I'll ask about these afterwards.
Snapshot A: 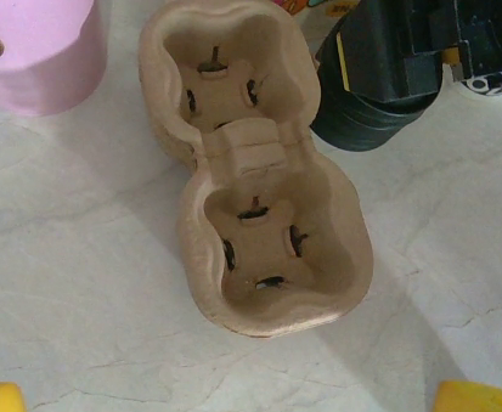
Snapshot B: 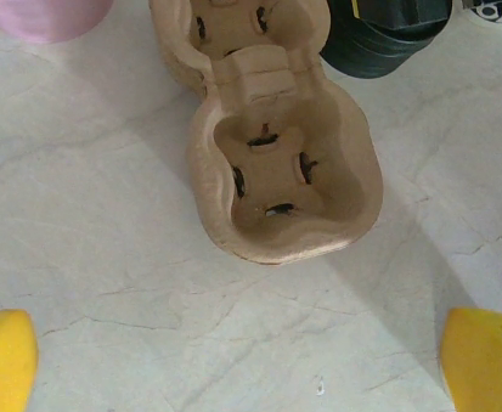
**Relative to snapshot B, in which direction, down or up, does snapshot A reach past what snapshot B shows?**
Up.

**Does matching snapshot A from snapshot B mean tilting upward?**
Yes.

